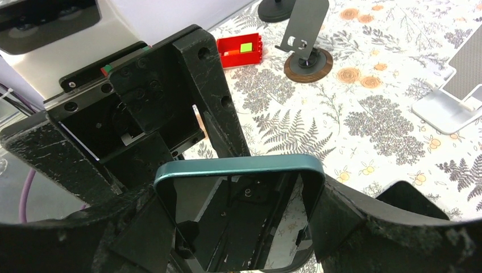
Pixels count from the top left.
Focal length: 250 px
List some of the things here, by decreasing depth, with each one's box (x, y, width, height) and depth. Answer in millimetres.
green block: [240, 43, 13, 10]; 533 mm
black round stand base: [284, 49, 49, 34]; 469 mm

